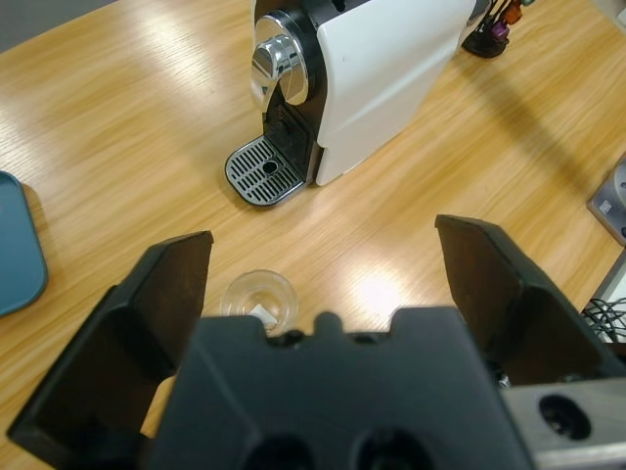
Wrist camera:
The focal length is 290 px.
Q: Report the depth difference of the point at (3, 227) with respect to the point at (583, 449).
A: 10.8 in
Q: Report the depth difference of the point at (546, 74) with respect to the point at (111, 259).
A: 8.0 in
Q: Report the depth difference of the ribbed metal drip tray at pixel (265, 170) with respect to the point at (536, 445).
A: 12.7 in
Q: For this image, determine the depth of the point at (202, 104).
A: 15.7 in
Q: Measure the ribbed metal drip tray at pixel (265, 170) to the point at (546, 74), straight line.
A: 22.5 in
Q: From the camera, how far is the point at (542, 255)?
A: 17.0 in
